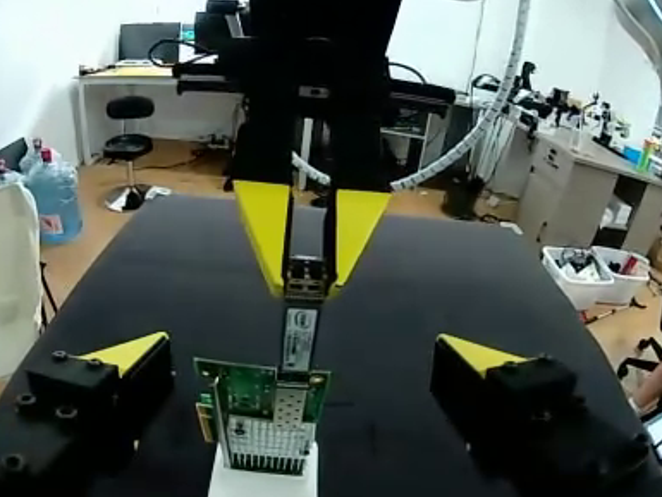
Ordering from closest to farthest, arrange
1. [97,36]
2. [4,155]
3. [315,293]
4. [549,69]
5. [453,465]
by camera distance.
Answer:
[315,293] < [453,465] < [4,155] < [97,36] < [549,69]

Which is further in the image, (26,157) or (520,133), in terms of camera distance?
(520,133)

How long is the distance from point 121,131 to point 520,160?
10.176 ft

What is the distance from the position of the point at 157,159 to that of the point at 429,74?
7.623ft

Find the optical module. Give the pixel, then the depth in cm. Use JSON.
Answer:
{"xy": [298, 336], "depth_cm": 14.4}

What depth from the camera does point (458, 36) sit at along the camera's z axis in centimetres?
245.5

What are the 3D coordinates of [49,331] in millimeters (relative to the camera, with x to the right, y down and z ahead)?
(-299, 100, 297)

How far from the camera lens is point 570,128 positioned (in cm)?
175.5

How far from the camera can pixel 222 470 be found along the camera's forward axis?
0.749ft

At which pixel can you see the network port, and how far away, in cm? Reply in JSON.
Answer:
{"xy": [288, 382], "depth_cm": 16.0}

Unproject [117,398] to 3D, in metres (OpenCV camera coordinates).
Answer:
(-0.048, 0.036, 0.068)

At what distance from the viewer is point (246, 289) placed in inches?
16.64

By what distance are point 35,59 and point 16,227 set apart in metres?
1.675

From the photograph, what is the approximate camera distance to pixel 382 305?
43.3 centimetres

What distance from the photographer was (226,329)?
0.365 m

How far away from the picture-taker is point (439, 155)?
279.7 cm

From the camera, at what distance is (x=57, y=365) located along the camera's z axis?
0.064 m

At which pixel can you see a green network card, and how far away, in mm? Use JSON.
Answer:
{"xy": [265, 417], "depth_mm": 179}

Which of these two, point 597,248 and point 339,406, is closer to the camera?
point 339,406

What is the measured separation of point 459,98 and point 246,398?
256.5 centimetres
